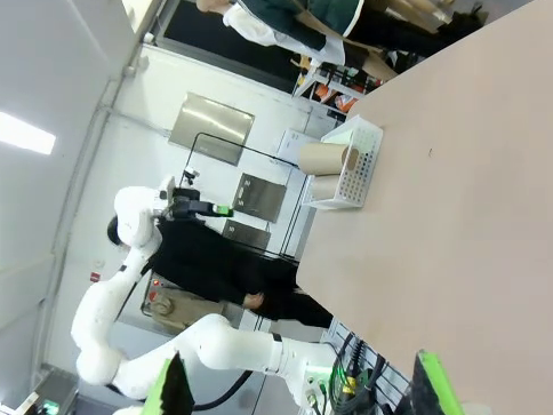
The image puts pixel (62, 394) at a depth of 3.58m.
The image puts pixel (395, 178) at a depth of 0.79m.
The image puts pixel (447, 81) at a depth of 0.70m.
The image puts pixel (158, 94) at a depth of 4.03m.
The image puts pixel (250, 393) at a depth of 4.01m.
The image puts pixel (142, 46) at a depth of 4.01m.
The range from the camera to pixel (435, 64) is 0.76m.
